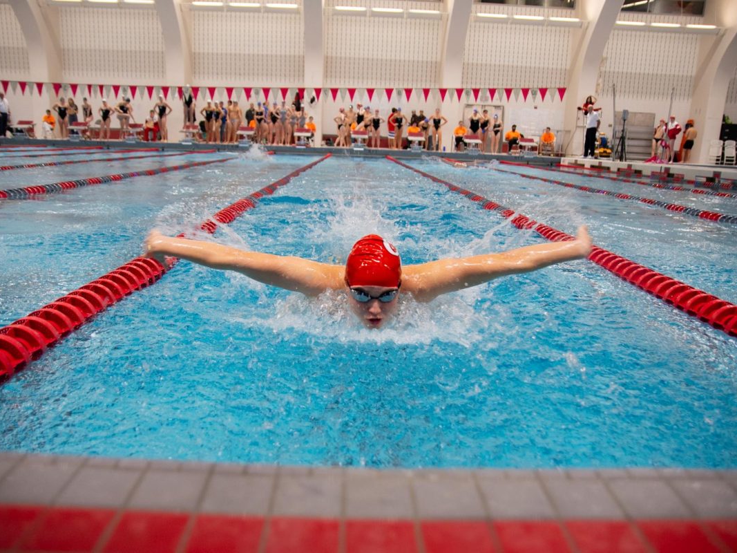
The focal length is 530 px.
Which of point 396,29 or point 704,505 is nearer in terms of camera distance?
point 704,505

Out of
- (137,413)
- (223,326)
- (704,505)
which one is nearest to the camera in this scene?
(704,505)

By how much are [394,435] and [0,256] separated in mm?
3377

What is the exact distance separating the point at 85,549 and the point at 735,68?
25.5 meters

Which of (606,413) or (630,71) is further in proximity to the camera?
(630,71)

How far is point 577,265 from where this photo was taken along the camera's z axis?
406 centimetres

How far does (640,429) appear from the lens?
1.81 meters

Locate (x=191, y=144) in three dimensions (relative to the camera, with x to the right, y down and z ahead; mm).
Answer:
(-5848, -4372, 17442)

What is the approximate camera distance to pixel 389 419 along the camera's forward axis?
1838 millimetres

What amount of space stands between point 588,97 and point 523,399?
17.4m

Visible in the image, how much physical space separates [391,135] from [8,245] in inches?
621

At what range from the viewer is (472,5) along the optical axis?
18.8 m

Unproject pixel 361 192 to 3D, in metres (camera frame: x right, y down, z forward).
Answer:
(-0.11, -1.27, 7.98)

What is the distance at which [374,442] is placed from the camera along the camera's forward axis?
169 cm

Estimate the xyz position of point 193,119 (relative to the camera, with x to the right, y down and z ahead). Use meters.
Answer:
(-6.24, -5.58, 18.83)

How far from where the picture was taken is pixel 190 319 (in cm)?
274

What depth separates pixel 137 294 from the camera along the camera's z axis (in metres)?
3.04

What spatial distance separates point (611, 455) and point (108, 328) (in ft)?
7.22

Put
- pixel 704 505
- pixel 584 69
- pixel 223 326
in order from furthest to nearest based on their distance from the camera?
1. pixel 584 69
2. pixel 223 326
3. pixel 704 505

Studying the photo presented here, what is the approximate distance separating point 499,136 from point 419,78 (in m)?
3.85

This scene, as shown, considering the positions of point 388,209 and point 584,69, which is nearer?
point 388,209

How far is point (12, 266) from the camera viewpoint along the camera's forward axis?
3470 mm

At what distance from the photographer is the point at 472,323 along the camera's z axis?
2749mm
